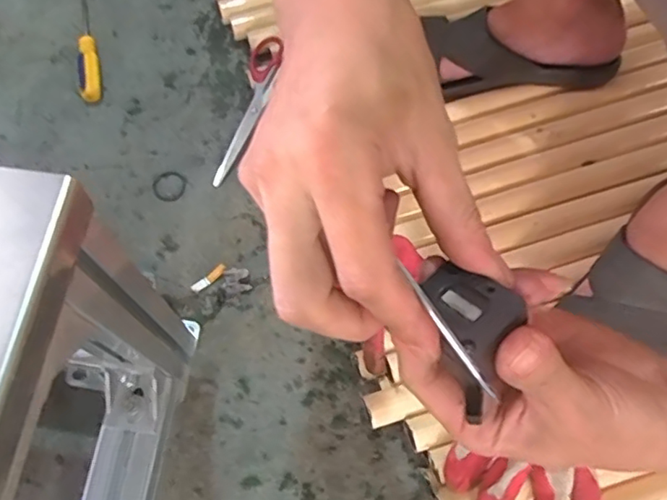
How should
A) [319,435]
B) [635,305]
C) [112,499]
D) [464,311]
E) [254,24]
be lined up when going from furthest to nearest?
[254,24] > [319,435] > [635,305] > [112,499] > [464,311]

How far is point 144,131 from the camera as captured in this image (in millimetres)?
631

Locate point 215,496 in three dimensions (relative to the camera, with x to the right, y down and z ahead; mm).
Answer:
(-104, 216, 502)

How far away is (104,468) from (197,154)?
1.153 feet

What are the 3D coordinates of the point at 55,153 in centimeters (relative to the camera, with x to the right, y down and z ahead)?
(-31.9, -11.0, 63.6)

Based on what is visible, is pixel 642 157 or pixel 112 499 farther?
pixel 642 157

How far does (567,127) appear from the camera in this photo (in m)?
0.58

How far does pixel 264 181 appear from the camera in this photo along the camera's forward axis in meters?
0.19

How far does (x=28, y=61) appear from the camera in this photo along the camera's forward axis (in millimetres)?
648

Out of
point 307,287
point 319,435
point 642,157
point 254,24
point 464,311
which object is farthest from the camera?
point 254,24

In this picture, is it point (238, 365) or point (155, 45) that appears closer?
point (238, 365)

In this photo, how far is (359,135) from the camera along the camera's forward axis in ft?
0.58

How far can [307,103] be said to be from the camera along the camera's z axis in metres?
0.18

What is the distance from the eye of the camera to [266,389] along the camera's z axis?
1.749ft

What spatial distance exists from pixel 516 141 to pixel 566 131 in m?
0.05

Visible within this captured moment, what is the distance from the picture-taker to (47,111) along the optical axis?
0.64 meters

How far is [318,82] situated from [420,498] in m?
0.42

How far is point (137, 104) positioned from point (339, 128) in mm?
528

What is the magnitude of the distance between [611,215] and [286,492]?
39.1 cm

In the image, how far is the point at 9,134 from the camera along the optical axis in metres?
0.64

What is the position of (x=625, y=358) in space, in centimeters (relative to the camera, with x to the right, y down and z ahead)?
(13.4, 5.0, 27.3)

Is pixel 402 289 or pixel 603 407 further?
pixel 603 407

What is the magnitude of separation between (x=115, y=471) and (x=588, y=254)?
0.44m
